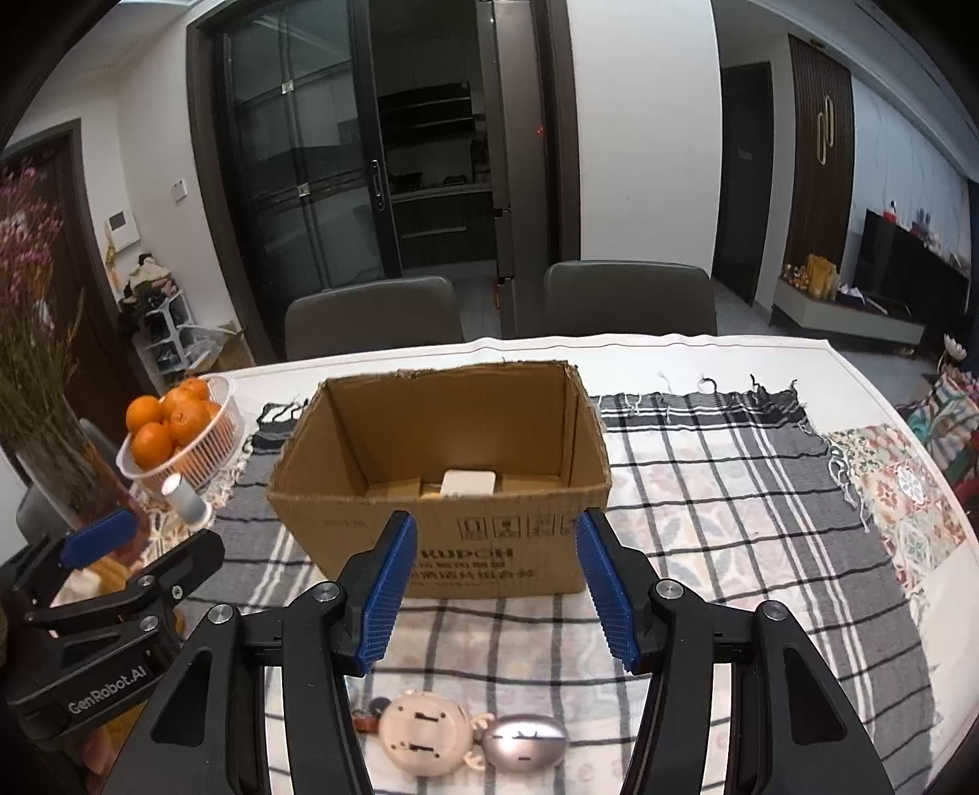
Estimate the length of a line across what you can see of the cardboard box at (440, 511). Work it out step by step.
Real span ≈ 19.8 cm
Edges: (431, 371), (446, 598)
Span in the image = √((446 - 431)² + (598 - 371)²) = 227 px
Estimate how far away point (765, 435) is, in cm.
42.7
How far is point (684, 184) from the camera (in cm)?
110.3
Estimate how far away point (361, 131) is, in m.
1.052
